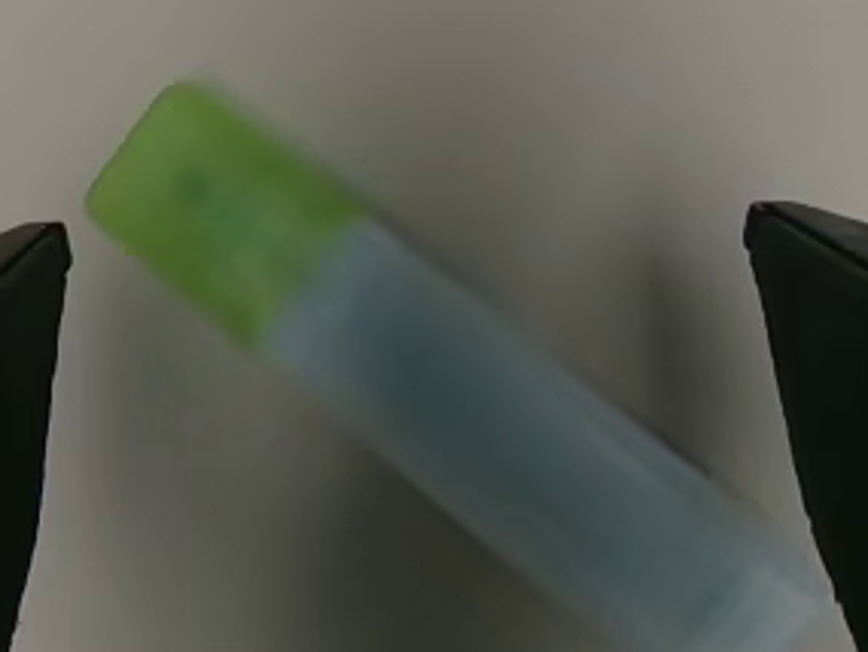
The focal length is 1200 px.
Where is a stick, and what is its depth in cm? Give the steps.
Position in the image: (412, 388)
Edges: (397, 468), (516, 326)
Apparent size = √((516 - 397)² + (468 - 326)²) = 185 px
Actual size ≈ 2.6 cm
Distance = focal length · actual size / apparent size = 1200 · 2.6 / 185 = 16.9 cm
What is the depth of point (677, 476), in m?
0.161
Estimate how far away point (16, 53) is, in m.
0.194
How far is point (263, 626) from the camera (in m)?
0.174
